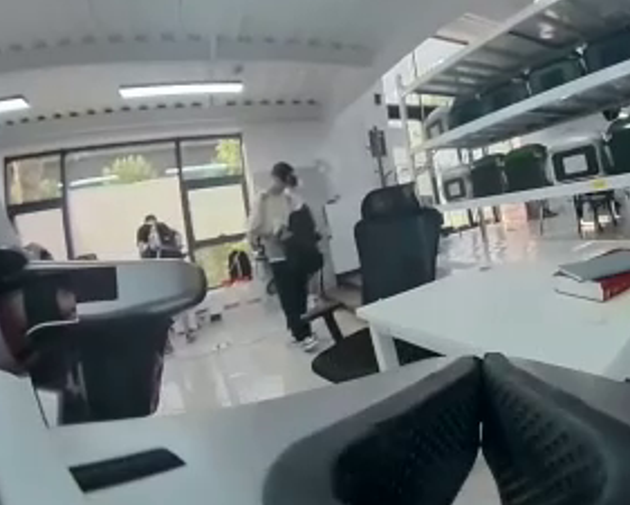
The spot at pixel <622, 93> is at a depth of 1.06 metres.
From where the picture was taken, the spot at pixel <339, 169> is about 5.82 metres away.
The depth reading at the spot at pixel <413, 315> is 0.95 metres.
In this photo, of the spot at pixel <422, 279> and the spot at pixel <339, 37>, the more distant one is the spot at pixel <339, 37>.
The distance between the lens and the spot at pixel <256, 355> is 3.74 metres.
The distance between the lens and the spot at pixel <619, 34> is 0.80 metres.
